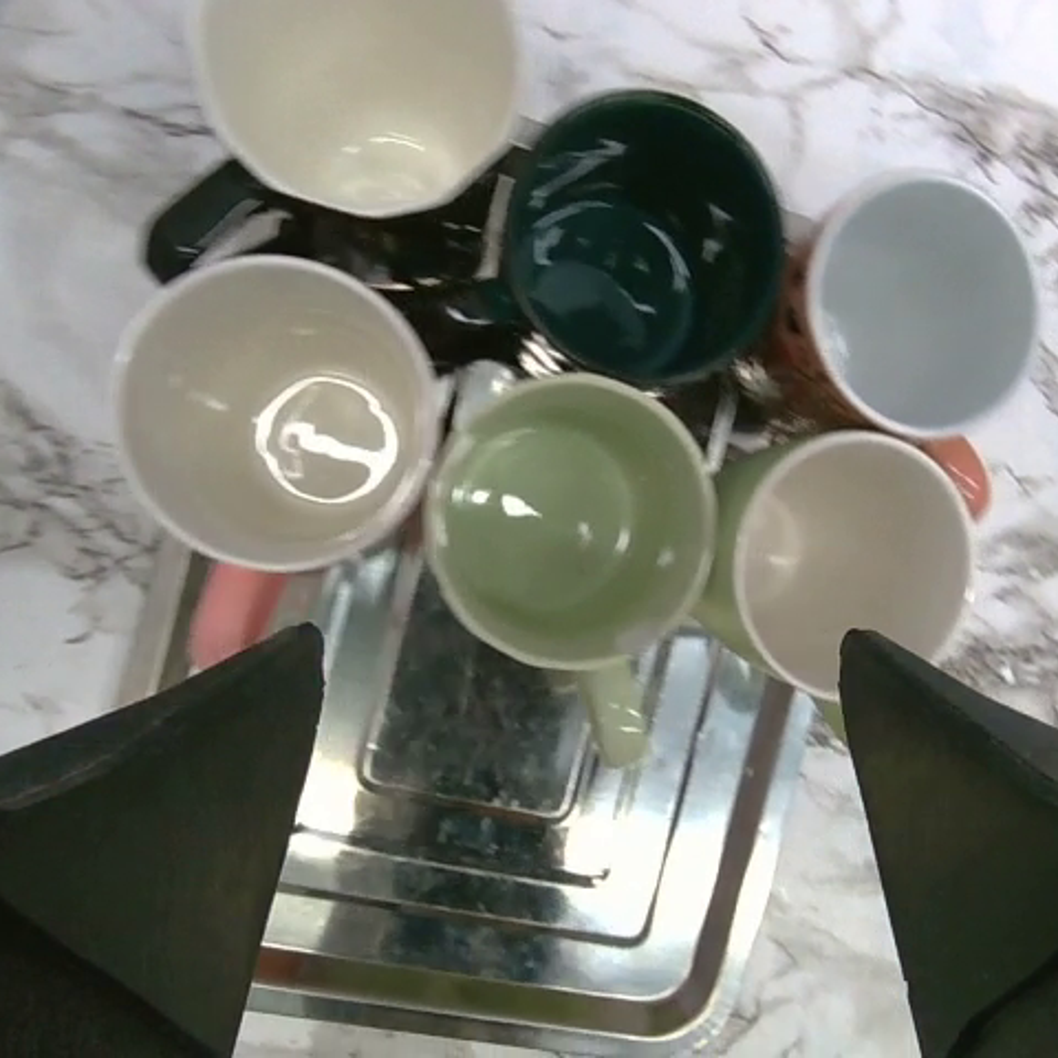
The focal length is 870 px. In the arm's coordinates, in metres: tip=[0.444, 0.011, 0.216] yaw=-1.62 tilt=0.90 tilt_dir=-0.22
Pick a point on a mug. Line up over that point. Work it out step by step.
Mug: pixel (571, 505)
Going straight down, the gripper lands at: (499, 593)
Error right in the picture ≈ 0.028 m
Error up in the picture ≈ 0.033 m
Picture right, in the arm's axes = (cos(yaw), sin(yaw)) = (cos(-1.62), sin(-1.62)) = (-0.049, -0.999)
Picture up, in the arm's axes = (-sin(yaw), cos(yaw)) = (0.999, -0.049)
Move = error right × picture right + error up × picture up = 0.028 × (-0.049, -0.999) + 0.033 × (0.999, -0.049) = (0.032, -0.030) m
Goal = tip + move = (0.444, 0.011) + (0.032, -0.030) = (0.476, -0.019) m
Length of the move = √(0.032² + (-0.030)²) = 0.044 m
Lined up before the move (within 0.02 m)? 0.044 ≥ 0.02, so no
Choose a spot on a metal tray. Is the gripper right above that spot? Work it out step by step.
Metal tray: pixel (492, 887)
Going straight down, the gripper lands at: (499, 593)
Error right in the picture ≈ -0.001 m
Error up in the picture ≈ -0.119 m
Picture right, in the arm's axes = (cos(yaw), sin(yaw)) = (cos(-1.62), sin(-1.62)) = (-0.049, -0.999)
Picture up, in the arm's axes = (-sin(yaw), cos(yaw)) = (0.999, -0.049)
Move = error right × picture right + error up × picture up = -0.001 × (-0.049, -0.999) + (-0.119) × (0.999, -0.049) = (-0.119, 0.007) m
Goal = tip + move = (0.444, 0.011) + (-0.119, 0.007) = (0.325, 0.018) m
Length of the move = √((-0.119)² + 0.007²) = 0.119 m
Lined up (within 0.02 m)? 0.119 ≥ 0.02, so no
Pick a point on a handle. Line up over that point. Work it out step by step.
Handle: pixel (609, 693)
Going straight down, the gripper lands at: (499, 593)
Error right in the picture ≈ 0.029 m
Error up in the picture ≈ -0.029 m
Picture right, in the arm's axes = (cos(yaw), sin(yaw)) = (cos(-1.62), sin(-1.62)) = (-0.049, -0.999)
Picture up, in the arm's axes = (-sin(yaw), cos(yaw)) = (0.999, -0.049)
Move = error right × picture right + error up × picture up = 0.029 × (-0.049, -0.999) + (-0.029) × (0.999, -0.049) = (-0.030, -0.028) m
Goal = tip + move = (0.444, 0.011) + (-0.030, -0.028) = (0.414, -0.017) m
Length of the move = √((-0.030)² + (-0.028)²) = 0.041 m
Lined up before the move (within 0.02 m)? 0.041 ≥ 0.02, so no
